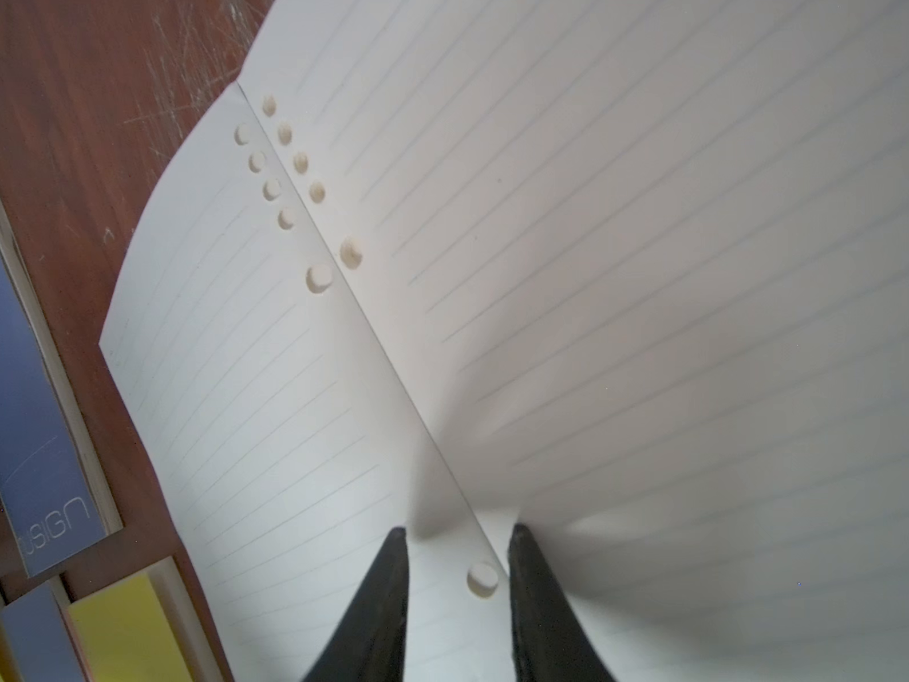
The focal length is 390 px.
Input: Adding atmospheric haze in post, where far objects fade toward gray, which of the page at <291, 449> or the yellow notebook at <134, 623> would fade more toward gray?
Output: The yellow notebook.
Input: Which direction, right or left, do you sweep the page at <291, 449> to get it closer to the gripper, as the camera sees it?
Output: Right.
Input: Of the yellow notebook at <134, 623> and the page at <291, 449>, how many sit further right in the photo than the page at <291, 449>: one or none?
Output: None.
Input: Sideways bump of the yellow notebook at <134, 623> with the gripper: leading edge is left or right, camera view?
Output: Left.
